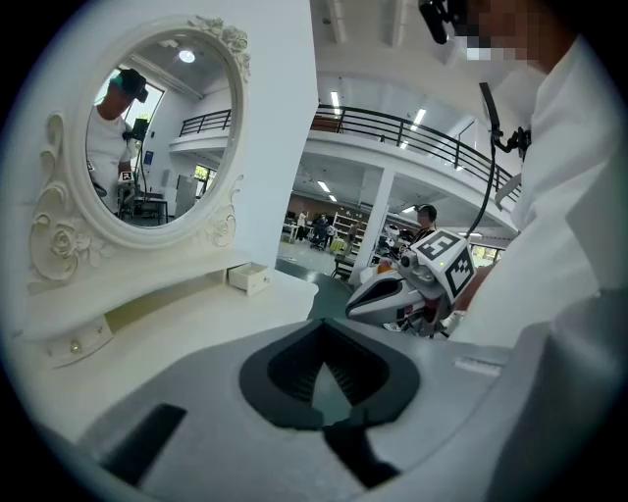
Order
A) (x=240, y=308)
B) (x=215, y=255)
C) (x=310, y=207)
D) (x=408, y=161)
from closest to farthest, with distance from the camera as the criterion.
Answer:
1. (x=240, y=308)
2. (x=215, y=255)
3. (x=408, y=161)
4. (x=310, y=207)

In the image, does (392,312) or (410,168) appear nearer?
(392,312)

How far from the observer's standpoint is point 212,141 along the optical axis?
264.2 cm

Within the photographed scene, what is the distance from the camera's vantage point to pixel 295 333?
0.087 meters

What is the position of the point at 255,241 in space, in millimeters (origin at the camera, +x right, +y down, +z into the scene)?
(-373, -59, 862)

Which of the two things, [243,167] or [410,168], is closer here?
[243,167]

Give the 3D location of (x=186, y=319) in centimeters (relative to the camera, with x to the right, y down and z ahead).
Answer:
(-33.5, 17.6, 29.0)

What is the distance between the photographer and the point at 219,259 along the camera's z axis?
485 millimetres

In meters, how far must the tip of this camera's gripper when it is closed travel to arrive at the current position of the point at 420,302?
0.164

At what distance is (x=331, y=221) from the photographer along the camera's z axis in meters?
5.442

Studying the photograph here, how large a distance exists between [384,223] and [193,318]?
119.74 inches

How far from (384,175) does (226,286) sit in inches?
114.63

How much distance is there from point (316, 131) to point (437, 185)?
2564 millimetres

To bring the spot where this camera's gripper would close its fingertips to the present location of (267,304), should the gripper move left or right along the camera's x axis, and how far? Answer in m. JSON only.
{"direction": "left", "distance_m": 0.179}

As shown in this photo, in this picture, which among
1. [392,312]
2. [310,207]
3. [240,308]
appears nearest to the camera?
[392,312]

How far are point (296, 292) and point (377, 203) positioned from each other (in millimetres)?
2513

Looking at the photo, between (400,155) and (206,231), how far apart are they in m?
3.134

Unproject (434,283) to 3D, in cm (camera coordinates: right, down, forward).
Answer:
(17.3, 4.8, 18.3)

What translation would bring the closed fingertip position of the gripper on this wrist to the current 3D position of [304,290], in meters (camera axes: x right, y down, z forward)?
(-0.063, 0.125, 0.543)

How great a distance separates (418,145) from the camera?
2.349m

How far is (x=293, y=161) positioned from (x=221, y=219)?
2.370ft

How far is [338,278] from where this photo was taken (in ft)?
11.111

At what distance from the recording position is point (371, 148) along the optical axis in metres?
2.326

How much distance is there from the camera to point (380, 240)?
2914 millimetres

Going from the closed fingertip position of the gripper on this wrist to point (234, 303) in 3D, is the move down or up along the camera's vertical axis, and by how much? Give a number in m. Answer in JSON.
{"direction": "down", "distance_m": 0.114}

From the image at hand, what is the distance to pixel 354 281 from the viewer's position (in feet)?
9.830

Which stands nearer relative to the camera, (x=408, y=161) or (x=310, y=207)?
(x=408, y=161)
